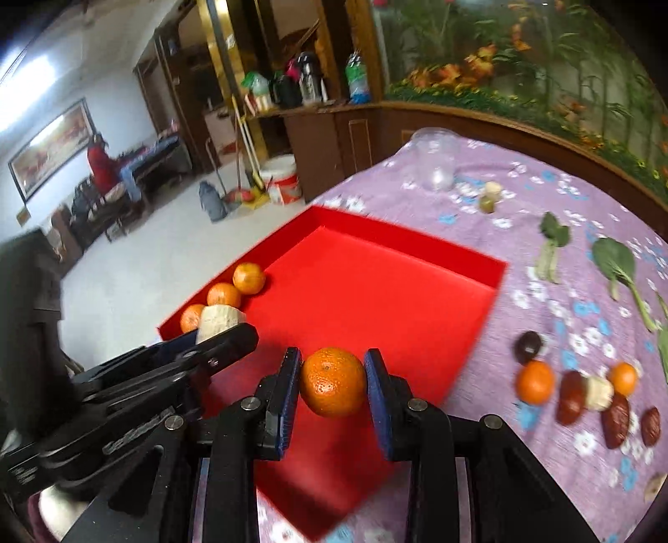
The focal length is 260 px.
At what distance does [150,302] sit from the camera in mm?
1483

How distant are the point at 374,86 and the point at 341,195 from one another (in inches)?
46.93

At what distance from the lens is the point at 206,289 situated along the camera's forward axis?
241 millimetres

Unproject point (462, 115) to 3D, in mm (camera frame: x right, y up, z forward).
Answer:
(613, 797, 865)

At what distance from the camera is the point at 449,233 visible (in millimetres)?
279

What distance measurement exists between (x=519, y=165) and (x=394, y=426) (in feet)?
1.89

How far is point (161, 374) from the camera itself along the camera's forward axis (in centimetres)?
9.0

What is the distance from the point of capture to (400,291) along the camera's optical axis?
23.0cm

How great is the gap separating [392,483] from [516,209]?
1.242 ft

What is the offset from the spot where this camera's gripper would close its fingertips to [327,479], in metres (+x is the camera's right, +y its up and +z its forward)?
(-0.003, -0.089, 0.005)

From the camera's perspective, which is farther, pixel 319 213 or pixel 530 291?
pixel 319 213

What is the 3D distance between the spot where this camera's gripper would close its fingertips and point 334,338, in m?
0.08

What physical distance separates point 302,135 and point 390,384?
5.439ft

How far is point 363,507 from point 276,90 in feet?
5.88

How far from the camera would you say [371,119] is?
1.19 metres

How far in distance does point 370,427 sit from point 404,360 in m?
0.06

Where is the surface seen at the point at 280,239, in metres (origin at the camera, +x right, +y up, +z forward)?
(-0.057, 0.056, 0.290)

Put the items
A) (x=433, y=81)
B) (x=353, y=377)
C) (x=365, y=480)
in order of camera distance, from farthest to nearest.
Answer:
1. (x=433, y=81)
2. (x=365, y=480)
3. (x=353, y=377)

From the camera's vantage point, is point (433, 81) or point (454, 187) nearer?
point (454, 187)

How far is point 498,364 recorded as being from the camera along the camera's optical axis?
6.65 inches

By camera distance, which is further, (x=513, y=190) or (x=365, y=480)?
(x=513, y=190)

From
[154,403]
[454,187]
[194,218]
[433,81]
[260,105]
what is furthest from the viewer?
[194,218]

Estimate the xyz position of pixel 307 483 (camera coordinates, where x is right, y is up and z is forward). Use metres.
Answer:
(-0.015, -0.129, 0.133)

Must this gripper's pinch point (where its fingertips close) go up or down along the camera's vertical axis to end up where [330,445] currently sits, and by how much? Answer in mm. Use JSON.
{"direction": "down", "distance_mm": 72}

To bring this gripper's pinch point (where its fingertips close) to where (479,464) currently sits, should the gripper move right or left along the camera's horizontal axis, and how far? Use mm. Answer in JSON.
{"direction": "right", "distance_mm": 42}

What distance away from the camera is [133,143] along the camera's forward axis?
8.924 feet

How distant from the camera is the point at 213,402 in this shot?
0.606 ft
